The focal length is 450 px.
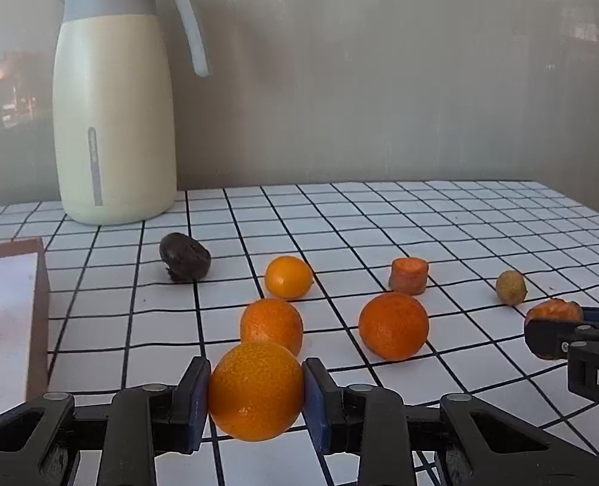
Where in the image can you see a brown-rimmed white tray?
(38, 302)

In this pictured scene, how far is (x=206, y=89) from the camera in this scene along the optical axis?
0.546 m

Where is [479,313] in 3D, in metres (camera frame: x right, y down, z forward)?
(0.136, 0.051, 0.317)

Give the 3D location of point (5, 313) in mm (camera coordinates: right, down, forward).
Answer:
(-211, 50, 271)

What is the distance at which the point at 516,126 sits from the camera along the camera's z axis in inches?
26.79

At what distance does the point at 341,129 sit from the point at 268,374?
528 millimetres

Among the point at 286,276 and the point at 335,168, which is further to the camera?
the point at 335,168

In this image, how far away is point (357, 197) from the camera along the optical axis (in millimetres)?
552

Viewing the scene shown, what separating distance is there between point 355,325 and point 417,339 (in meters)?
0.056

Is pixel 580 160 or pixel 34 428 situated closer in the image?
pixel 34 428

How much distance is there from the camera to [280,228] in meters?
0.450

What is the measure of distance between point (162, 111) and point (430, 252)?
30.1 centimetres

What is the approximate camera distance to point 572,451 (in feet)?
0.217

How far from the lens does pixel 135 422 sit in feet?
0.262

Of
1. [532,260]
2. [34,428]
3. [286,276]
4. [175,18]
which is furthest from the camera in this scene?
[175,18]

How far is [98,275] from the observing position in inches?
13.47

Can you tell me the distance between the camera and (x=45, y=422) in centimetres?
7.4

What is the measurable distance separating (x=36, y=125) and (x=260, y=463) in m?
0.519

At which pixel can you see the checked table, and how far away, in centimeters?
(468, 230), 46.9 centimeters
